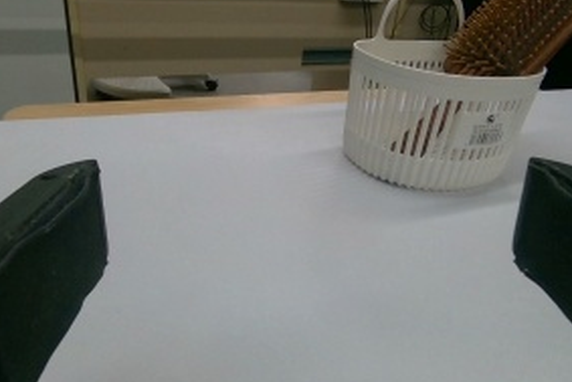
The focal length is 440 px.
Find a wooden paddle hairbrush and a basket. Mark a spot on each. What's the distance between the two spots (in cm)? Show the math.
Wooden paddle hairbrush: at (514, 33), depth ≈ 36.5 cm
Basket: at (431, 120), depth ≈ 33.1 cm
Difference across the image ≈ 11.2 cm
Depth difference = 36.5 - 33.1 = 3.4 cm
Total distance = √(difference across the image² + depth difference²) = √(11.2² + 3.4²) = 11.7 cm
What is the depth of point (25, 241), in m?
0.064
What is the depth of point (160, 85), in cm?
201.9
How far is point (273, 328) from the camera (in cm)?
22.5
